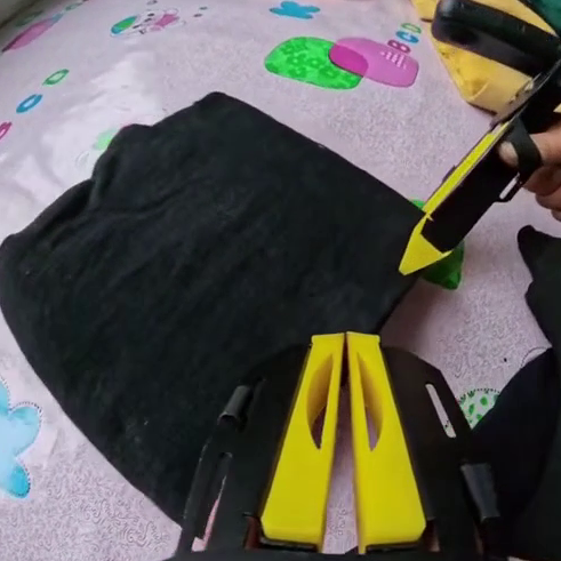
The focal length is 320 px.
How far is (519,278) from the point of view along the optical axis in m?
0.293

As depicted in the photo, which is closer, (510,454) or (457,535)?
(457,535)

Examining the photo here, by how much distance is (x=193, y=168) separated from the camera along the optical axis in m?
0.266

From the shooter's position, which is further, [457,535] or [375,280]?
[375,280]

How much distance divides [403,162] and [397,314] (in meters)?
0.189

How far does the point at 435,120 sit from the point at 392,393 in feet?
1.420

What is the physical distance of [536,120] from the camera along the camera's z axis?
0.161 metres

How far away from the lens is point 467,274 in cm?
29.0

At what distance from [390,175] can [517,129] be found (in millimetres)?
180

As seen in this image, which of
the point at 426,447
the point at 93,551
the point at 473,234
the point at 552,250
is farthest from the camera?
the point at 473,234

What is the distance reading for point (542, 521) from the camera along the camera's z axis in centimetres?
14.6

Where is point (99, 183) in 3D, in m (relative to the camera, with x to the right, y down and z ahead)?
(-0.153, -0.086, 0.253)

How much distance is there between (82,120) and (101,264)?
0.281 m

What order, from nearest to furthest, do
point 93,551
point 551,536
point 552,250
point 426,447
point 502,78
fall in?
1. point 426,447
2. point 551,536
3. point 93,551
4. point 552,250
5. point 502,78

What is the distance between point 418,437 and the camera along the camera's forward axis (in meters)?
0.072

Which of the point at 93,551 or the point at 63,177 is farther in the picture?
the point at 63,177

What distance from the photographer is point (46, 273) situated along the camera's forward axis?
0.686 feet

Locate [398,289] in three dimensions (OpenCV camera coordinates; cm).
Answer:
(8.5, 0.5, 22.6)

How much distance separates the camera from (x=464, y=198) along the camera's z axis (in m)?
0.196

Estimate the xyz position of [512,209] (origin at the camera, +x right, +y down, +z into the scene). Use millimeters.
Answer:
(282, -102, 335)

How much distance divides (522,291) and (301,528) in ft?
1.146

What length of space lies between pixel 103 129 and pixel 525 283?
1.716 ft

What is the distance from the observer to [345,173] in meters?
0.271
